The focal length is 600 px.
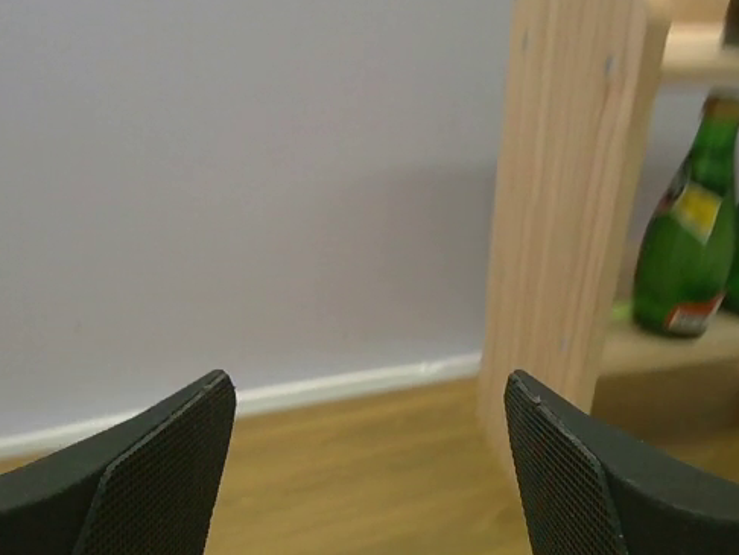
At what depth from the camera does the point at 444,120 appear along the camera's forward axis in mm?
683

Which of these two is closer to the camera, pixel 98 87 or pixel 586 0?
pixel 586 0

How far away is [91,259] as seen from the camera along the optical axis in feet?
2.13

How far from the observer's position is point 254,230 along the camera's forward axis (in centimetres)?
68.2

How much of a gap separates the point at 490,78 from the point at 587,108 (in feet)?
0.94

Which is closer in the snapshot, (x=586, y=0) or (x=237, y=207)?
(x=586, y=0)

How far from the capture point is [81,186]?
0.62 metres

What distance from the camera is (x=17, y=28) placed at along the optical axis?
0.55 metres

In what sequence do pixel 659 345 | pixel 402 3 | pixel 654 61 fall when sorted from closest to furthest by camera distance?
1. pixel 654 61
2. pixel 659 345
3. pixel 402 3

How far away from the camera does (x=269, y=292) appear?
0.72 meters

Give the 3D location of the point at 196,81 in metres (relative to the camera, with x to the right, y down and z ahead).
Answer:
(-0.170, -0.193, 0.604)

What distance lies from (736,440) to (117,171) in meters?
0.74

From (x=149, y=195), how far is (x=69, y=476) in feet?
1.96

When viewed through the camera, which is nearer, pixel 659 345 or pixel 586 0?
pixel 586 0

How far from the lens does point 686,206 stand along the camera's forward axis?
1.396 feet

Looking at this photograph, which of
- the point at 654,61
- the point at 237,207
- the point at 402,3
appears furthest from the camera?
the point at 237,207

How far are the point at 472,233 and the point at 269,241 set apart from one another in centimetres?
25.2

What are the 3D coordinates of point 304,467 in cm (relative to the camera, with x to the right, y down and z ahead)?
(-7.1, 20.8, 64.5)

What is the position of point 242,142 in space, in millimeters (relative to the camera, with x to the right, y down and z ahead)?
(-133, -142, 639)

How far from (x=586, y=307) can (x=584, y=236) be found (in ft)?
0.17

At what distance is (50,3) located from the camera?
54.8 cm

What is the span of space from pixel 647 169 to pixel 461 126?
256 mm

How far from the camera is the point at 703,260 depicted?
1.414ft
